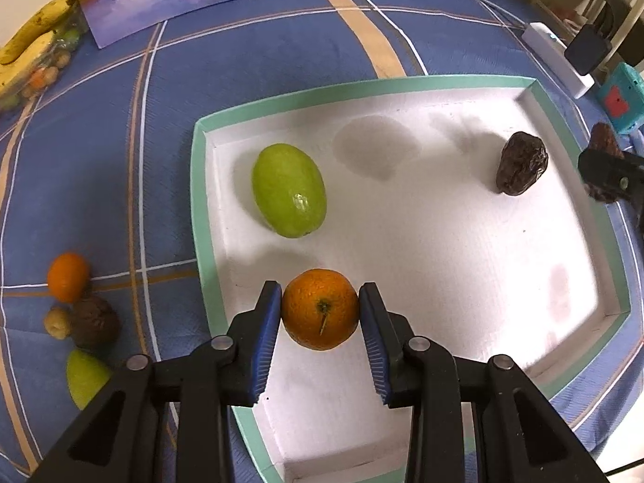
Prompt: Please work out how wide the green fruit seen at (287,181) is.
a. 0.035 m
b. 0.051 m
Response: a.

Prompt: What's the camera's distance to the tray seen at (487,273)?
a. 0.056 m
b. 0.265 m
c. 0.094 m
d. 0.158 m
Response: d.

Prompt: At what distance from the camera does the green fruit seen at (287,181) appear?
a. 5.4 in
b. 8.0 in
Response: a.

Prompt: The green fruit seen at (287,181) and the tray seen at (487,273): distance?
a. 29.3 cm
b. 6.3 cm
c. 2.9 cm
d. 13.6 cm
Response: d.

